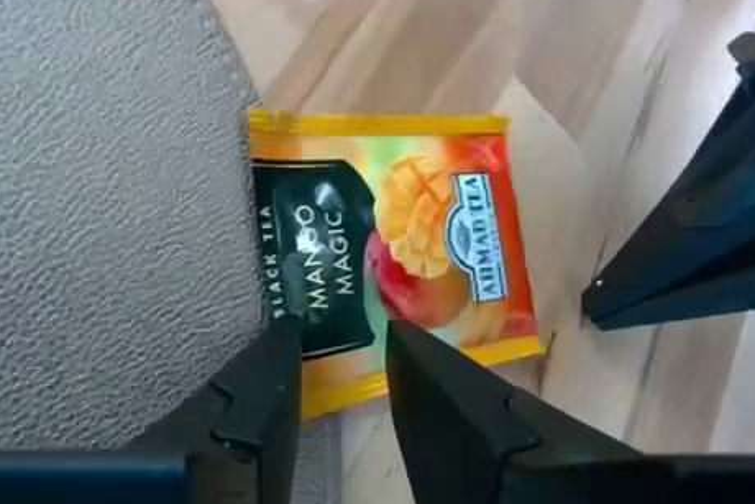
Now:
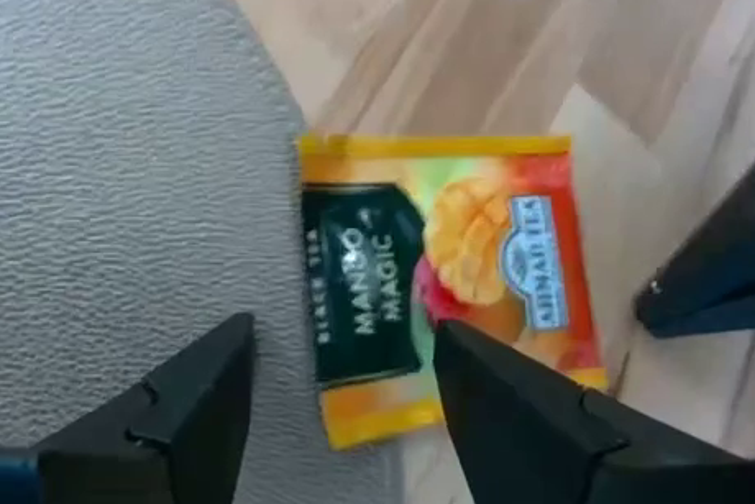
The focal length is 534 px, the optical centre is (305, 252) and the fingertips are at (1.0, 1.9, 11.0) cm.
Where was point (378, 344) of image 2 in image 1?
[332, 320]
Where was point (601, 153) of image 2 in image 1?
[533, 144]
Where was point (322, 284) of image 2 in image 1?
[276, 260]
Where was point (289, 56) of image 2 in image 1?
[243, 22]
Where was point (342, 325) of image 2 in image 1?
[296, 300]
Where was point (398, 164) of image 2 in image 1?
[346, 142]
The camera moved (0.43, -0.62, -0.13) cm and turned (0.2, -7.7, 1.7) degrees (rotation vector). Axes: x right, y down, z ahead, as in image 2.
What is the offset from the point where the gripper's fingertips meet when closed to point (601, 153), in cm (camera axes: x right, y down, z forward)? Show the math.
Match in image 1: (533, 144)
Lens distortion: small
Corrected for the turn = (533, 144) rotated by (-0.2, 7.7, -1.7) degrees = (620, 130)
Shift in y = 130 - 153 = -23 px
Pixels from centre = 130 - 252 = -122 px
Depth = (focal length · move down - pixels from centre · move ahead) / shift = (534 · (-0.62) - (-122) · (-0.13)) / (-23) = (-331.08 - 15.86) / (-23) = -346.94 / (-23) = 15.1 cm
Right of the camera = (x - centre x) · depth / focal length = (601 - 305) · 15.1 / 534 = 8.4 cm
Down from the camera = (y - centre y) · depth / focal length = (153 - 252) · 15.1 / 534 = -2.8 cm
Offset = (right, down, depth) - fingertips = (8.4, -2.8, 15.1) - (1.0, 1.9, 11.0) = (7.4, -4.7, 4.1) cm
Between the fingers? no
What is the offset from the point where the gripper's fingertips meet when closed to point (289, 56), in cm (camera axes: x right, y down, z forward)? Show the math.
Match in image 1: (243, 22)
Lens distortion: small
Corrected for the turn = (243, 22) rotated by (-0.2, 7.7, -1.7) degrees = (308, 27)
Shift in y = 27 - 56 = -29 px
Pixels from centre = 27 - 252 = -225 px
Depth = (focal length · move down - pixels from centre · move ahead) / shift = (534 · (-0.62) - (-225) · (-0.13)) / (-29) = (-331.08 - 29.25) / (-29) = -360.33 / (-29) = 12.4 cm
Right of the camera = (x - centre x) · depth / focal length = (289 - 305) · 12.4 / 534 = -0.4 cm
Down from the camera = (y - centre y) · depth / focal length = (56 - 252) · 12.4 / 534 = -4.6 cm
Offset = (right, down, depth) - fingertips = (-0.4, -4.6, 12.4) - (1.0, 1.9, 11.0) = (-1.4, -6.5, 1.4) cm
Between the fingers? no
